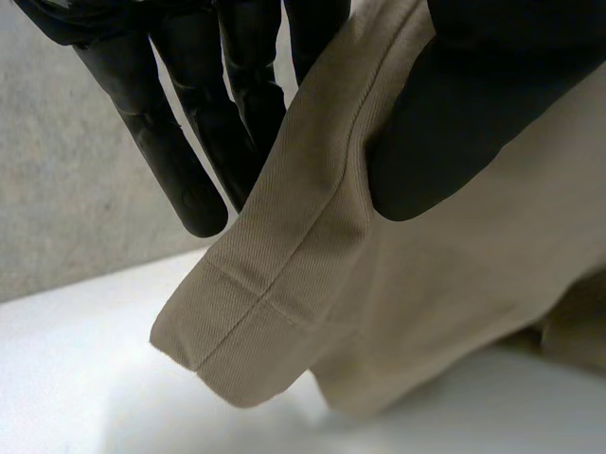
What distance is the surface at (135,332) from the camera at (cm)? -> 33.8
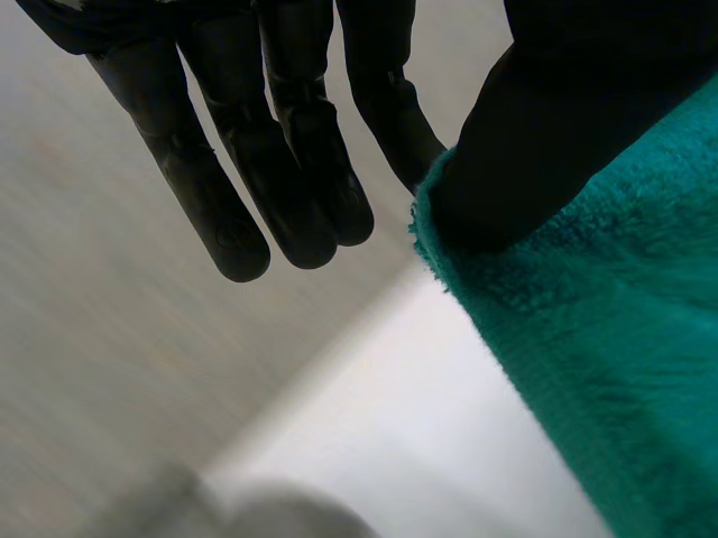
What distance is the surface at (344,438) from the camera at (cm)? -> 44.0
